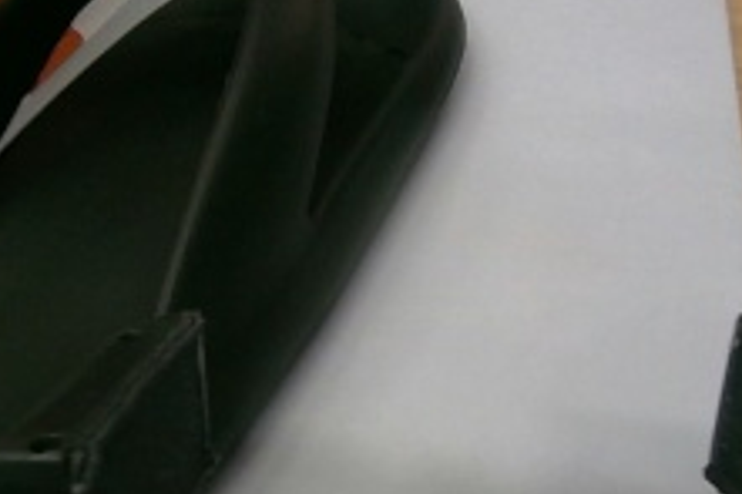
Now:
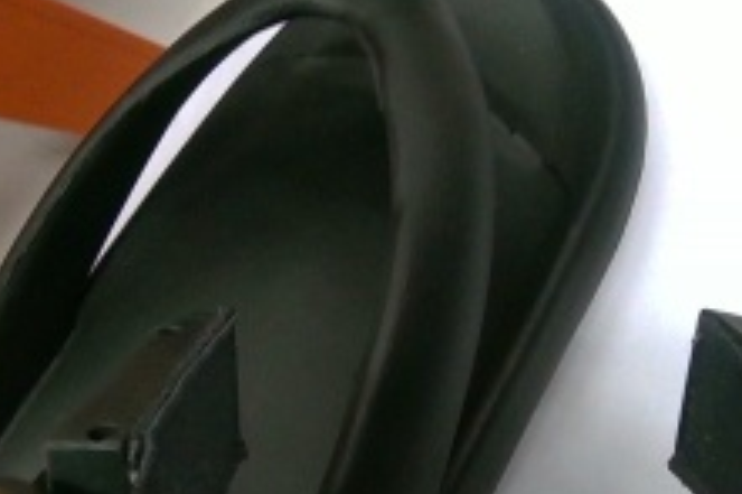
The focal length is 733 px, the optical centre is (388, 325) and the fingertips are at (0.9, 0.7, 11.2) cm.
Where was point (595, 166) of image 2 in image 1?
[421, 42]
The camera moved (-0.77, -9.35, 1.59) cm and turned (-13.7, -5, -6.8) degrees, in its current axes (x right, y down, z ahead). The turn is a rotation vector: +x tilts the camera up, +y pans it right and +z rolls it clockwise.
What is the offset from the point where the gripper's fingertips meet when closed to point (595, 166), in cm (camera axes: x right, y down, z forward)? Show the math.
Match in image 1: (421, 42)
Lens distortion: small
Corrected for the turn = (421, 42) rotated by (13.7, 5, 6.8) degrees = (544, -178)
Shift in y = -178 - 166 = -344 px
Pixels from centre = -178 - 325 = -503 px
Depth = (focal length * move down - pixels from centre * move ahead) / shift = (733 * (-9.35) - (-503) * 1.59) / (-344) = (-6853.55 - (-799.77)) / (-344) = -6053.78 / (-344) = 17.6 cm
Right of the camera = (x - centre x) * depth / focal length = (595 - 388) * 17.6 / 733 = 5.0 cm
Down from the camera = (y - centre y) * depth / focal length = (166 - 325) * 17.6 / 733 = -3.8 cm
From the fingertips = (right, down, depth) - fingertips = (5.0, -3.8, 17.6) - (0.9, 0.7, 11.2) = (4.1, -4.5, 6.4) cm
Between the fingers? no
